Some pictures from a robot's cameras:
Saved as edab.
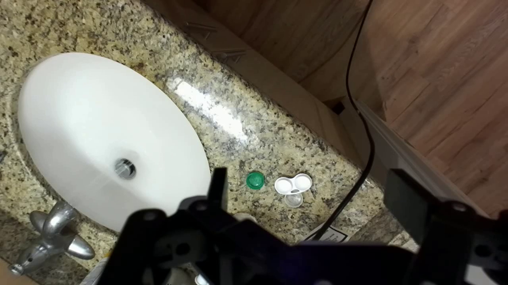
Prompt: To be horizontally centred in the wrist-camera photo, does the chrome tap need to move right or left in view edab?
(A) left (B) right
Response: B

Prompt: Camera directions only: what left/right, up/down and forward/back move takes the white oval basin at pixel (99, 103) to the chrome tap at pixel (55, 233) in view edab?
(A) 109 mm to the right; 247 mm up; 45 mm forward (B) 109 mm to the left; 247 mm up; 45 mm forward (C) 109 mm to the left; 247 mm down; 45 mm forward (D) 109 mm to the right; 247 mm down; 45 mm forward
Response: C

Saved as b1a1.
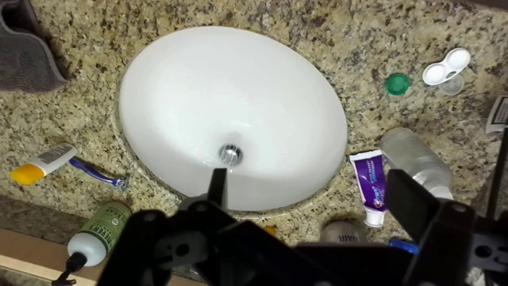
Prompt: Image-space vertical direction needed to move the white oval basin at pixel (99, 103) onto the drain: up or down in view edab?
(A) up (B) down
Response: B

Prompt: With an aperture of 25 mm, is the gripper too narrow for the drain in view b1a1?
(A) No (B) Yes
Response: B

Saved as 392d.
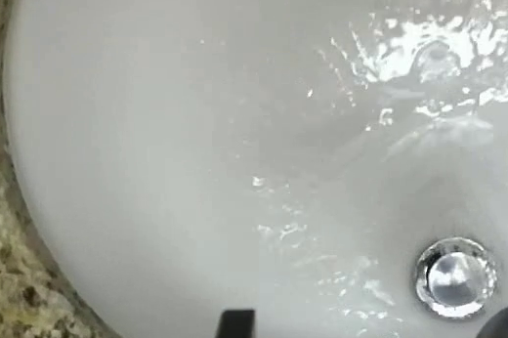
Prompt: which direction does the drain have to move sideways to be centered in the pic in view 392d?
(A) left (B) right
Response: A

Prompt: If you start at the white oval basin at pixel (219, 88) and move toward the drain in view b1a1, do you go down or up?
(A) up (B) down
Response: B

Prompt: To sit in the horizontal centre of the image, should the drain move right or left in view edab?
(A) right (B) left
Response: A

